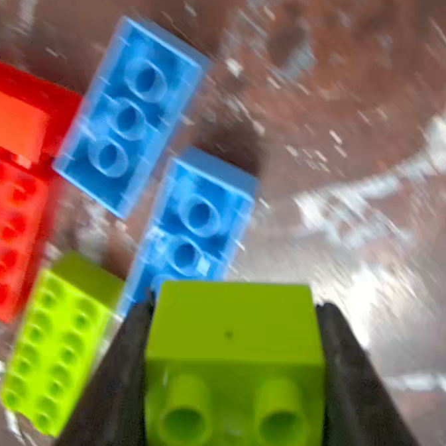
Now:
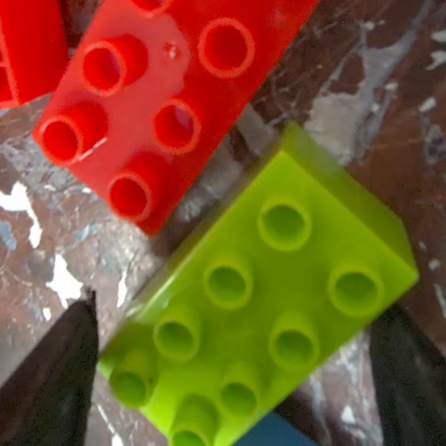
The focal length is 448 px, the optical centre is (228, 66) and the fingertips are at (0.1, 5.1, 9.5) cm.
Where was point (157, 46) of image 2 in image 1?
out of view
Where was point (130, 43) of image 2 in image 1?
out of view
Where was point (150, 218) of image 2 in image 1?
[0, 311]
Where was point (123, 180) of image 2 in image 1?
out of view
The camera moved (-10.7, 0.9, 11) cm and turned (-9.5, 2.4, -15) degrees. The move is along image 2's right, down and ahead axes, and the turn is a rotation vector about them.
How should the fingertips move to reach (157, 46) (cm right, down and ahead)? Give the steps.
In image 1: out of view, so can't triangulate
Depth ~ 8.1 cm
Right of the camera = (x - centre x) * depth / focal length = (157 - 228) * 8.1 / 448 = -1.3 cm
Down from the camera = (y - centre y) * depth / focal length = (46 - 66) * 8.1 / 448 = -0.4 cm
From the fingertips = (right, down, depth) - fingertips = (-1.3, -0.4, 8.1) - (0.1, 5.1, 9.5) = (-1.4, -5.5, -1.4) cm
If I closed now, would that point be between the fingertips? no
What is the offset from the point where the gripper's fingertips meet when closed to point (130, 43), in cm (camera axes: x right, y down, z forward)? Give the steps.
In image 1: out of view, so can't triangulate
Depth ~ 8.0 cm
Right of the camera = (x - centre x) * depth / focal length = (130 - 228) * 8.0 / 448 = -1.8 cm
Down from the camera = (y - centre y) * depth / focal length = (43 - 66) * 8.0 / 448 = -0.4 cm
From the fingertips = (right, down, depth) - fingertips = (-1.8, -0.4, 8.0) - (0.1, 5.1, 9.5) = (-1.9, -5.5, -1.5) cm
If I closed now, would that point be between the fingertips? no
